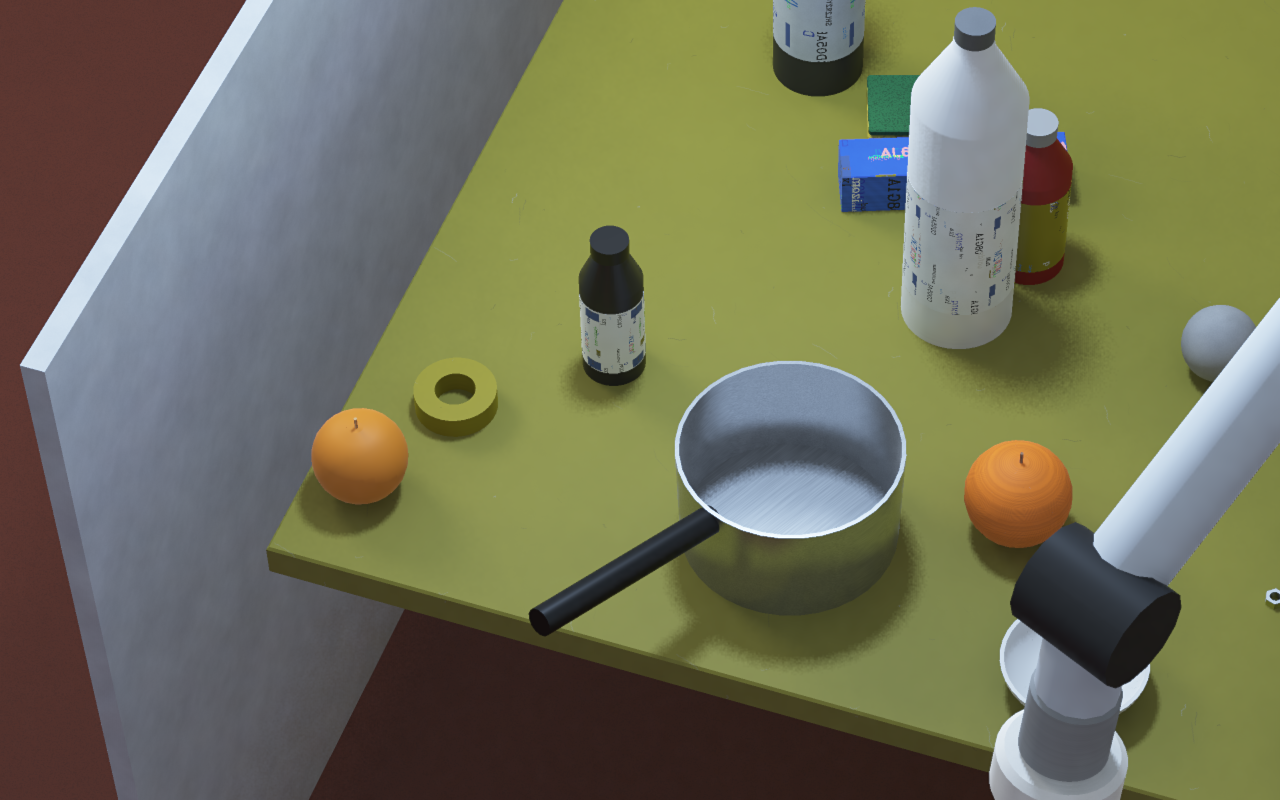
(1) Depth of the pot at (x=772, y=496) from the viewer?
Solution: 2.8 m.
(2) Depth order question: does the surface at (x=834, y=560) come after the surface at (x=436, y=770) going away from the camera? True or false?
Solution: False.
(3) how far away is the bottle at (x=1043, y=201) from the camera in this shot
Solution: 2.8 m.
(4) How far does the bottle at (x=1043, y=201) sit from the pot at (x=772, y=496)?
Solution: 0.3 m.
